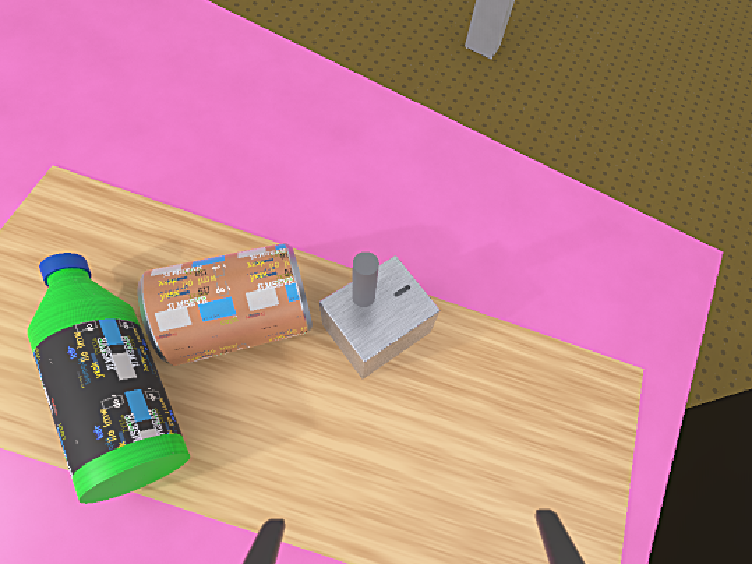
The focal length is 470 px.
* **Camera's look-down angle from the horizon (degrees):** 63°
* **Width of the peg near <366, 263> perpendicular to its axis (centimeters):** 2 cm
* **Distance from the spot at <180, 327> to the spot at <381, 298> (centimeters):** 14 cm
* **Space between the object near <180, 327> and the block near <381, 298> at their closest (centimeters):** 1 cm
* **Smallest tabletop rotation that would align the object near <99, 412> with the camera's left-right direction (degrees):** 63°
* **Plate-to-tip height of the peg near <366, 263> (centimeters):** 5 cm
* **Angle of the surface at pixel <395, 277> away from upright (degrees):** 90°
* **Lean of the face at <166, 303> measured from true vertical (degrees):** 79°
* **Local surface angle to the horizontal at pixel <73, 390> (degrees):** 14°
